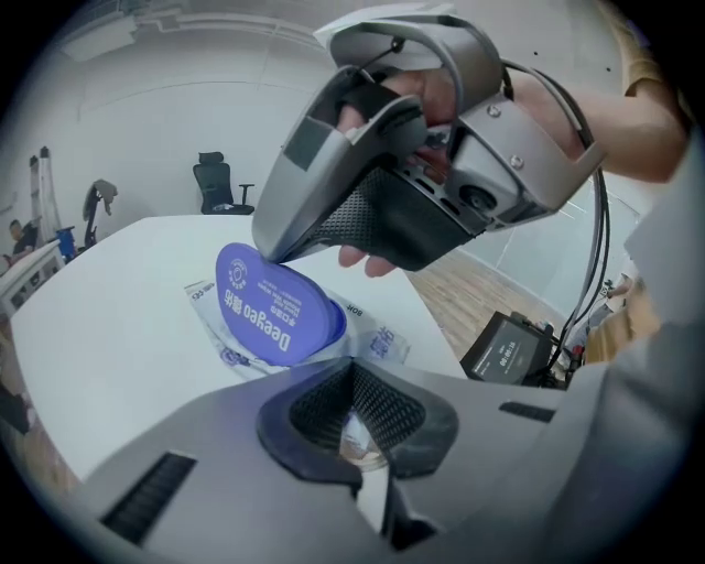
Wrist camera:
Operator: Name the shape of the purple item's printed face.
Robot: Rounded oval
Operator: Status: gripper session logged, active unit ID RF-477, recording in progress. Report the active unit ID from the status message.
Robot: The active unit ID is RF-477.
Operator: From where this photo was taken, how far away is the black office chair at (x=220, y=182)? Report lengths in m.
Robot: 1.62 metres.
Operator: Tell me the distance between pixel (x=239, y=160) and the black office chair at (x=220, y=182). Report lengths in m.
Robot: 0.41 metres.
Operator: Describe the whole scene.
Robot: A fisheye view shows a white table in a pale-walled room, with a purple item printed with white lettering and some clear plastic packaging on it. A person's hand is in a grey gripper device above the table, and another grey gripper fills the foreground. A black office chair stands by the far wall, and a display sits to the right near a wood-look floor.
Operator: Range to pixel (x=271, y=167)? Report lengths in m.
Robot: 2.02 metres.
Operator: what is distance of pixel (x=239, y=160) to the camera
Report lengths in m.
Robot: 1.71 metres.
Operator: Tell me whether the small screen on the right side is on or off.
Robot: On
